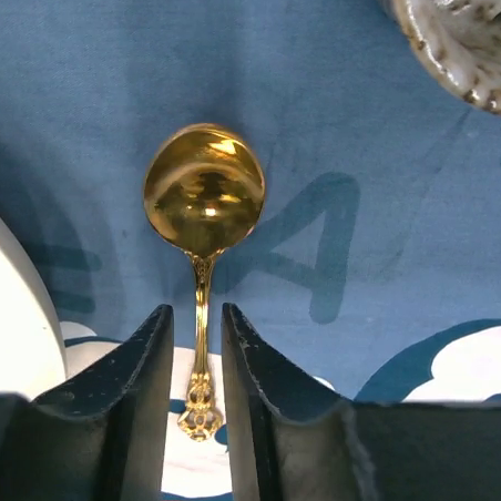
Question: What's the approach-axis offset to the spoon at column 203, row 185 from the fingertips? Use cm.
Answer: I'd say 1.0 centimetres.

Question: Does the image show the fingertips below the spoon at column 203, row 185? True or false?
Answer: True.

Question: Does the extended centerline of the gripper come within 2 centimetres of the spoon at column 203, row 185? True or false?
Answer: false

